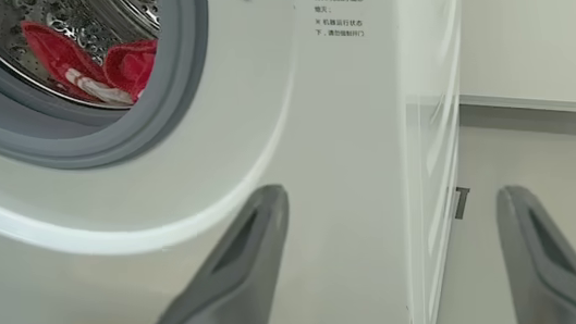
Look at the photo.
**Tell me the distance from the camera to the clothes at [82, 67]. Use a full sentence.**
The z-distance from the camera to the clothes at [82, 67] is 49.7 cm.

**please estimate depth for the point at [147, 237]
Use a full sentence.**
From where the picture was taken, the point at [147, 237] is about 43.9 cm away.

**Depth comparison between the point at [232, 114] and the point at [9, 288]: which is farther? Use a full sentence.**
Comparing the point at [9, 288] and the point at [232, 114], the more distant object is the point at [9, 288].

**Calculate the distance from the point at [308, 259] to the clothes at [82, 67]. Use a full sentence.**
Between the point at [308, 259] and the clothes at [82, 67], the distance is 26.9 cm.

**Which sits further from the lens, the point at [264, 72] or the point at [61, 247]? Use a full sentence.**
Between the point at [264, 72] and the point at [61, 247], the one that lies farther from the camera is the point at [61, 247].

